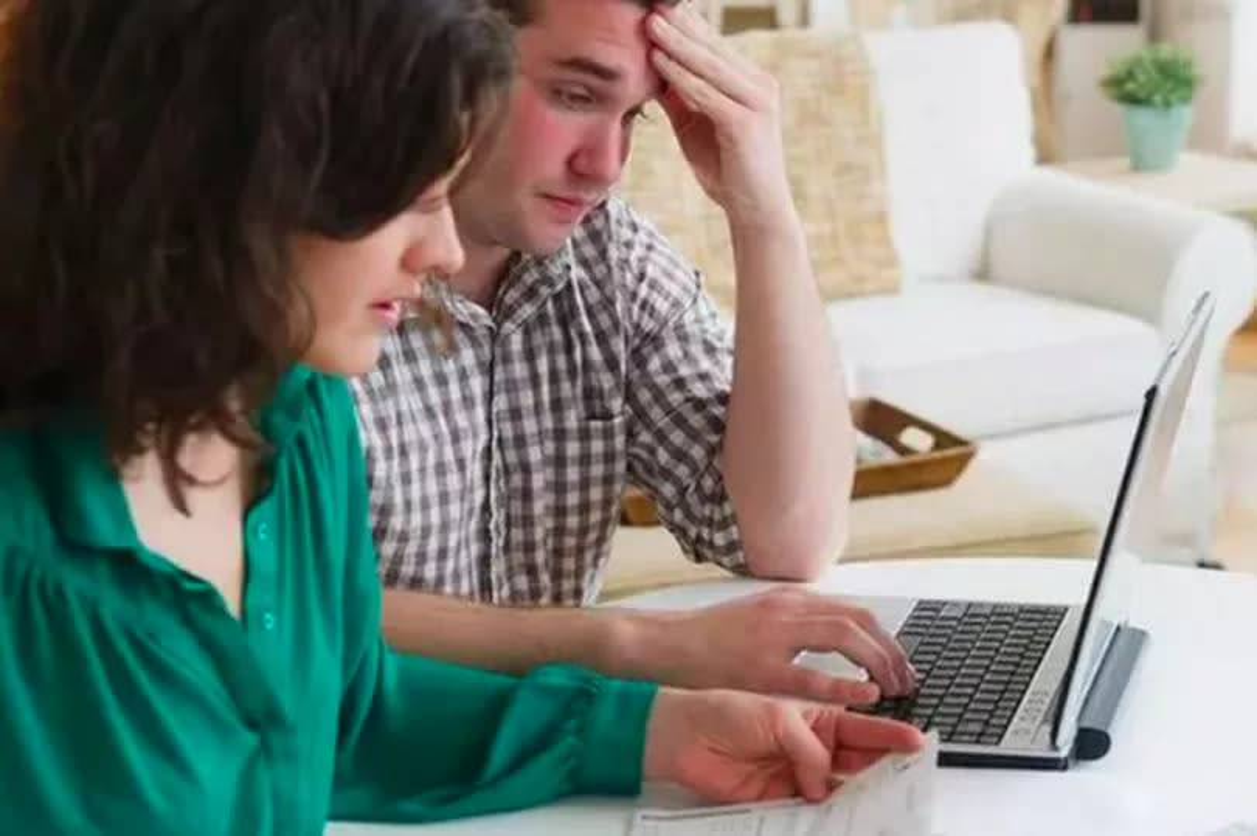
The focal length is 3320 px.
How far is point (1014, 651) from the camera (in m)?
2.172
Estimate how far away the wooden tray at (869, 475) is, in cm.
358.2
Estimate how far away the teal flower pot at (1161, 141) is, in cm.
563.5
